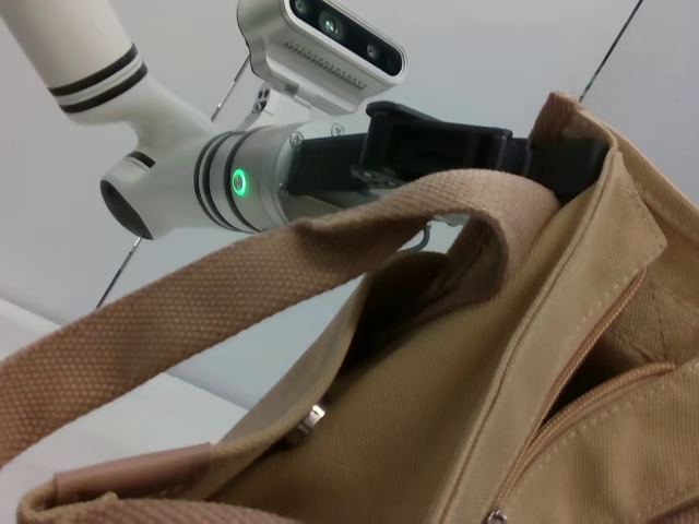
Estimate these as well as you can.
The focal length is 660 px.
How far into the scene is point <524, 117>, counting from the camera?
A: 34.3 inches
B: 61.0 inches
Answer: A
What's the depth of point <4, 295> in this frame?
A: 127.2 inches
B: 30.2 inches
C: 62.0 inches
Answer: B
Estimate how far point <4, 295> lies from point <524, 117> in the physical scene.
A: 26.5 inches
B: 14.5 inches
Answer: A
